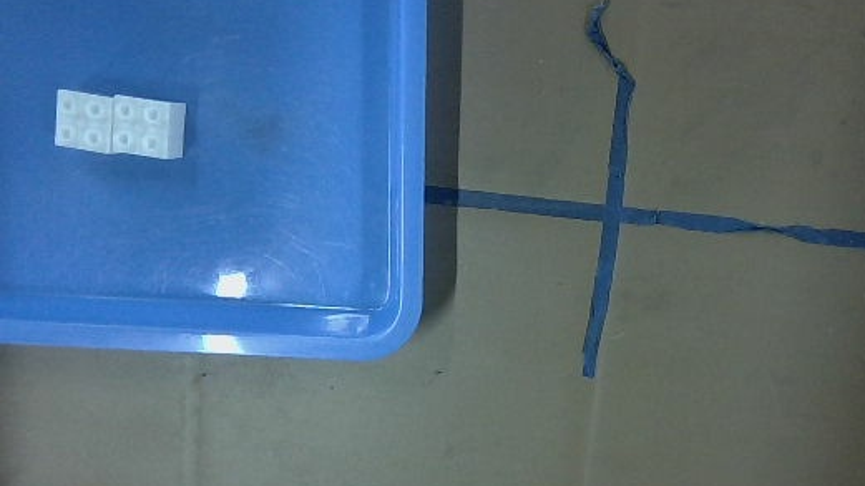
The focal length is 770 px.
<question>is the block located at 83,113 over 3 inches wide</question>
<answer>no</answer>
